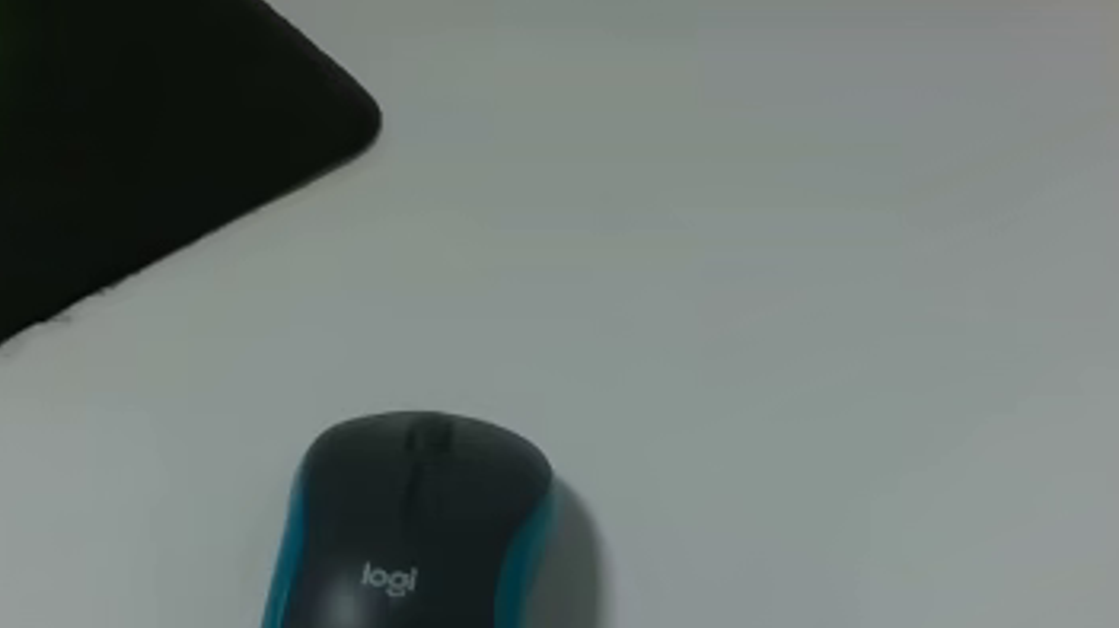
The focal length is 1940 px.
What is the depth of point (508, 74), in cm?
54.8
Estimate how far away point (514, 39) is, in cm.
55.7
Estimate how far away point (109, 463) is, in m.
0.459
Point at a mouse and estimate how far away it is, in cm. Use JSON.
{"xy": [419, 508], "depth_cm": 40.2}
